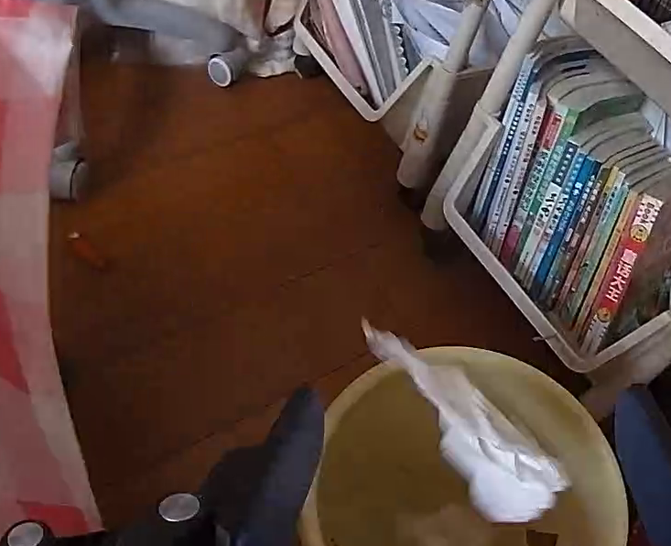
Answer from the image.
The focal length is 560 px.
Depth to pixel (553, 128), please. Give it in cm. Answer in JSON. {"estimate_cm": 52.6}
Tell me which of pixel (613, 519) and pixel (506, 411) is more distant from the lens. Answer in JSON. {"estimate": "pixel (506, 411)"}
How far away does pixel (619, 183) sit from the point where this was shot? Give it in cm. Answer in JSON. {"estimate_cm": 51.4}
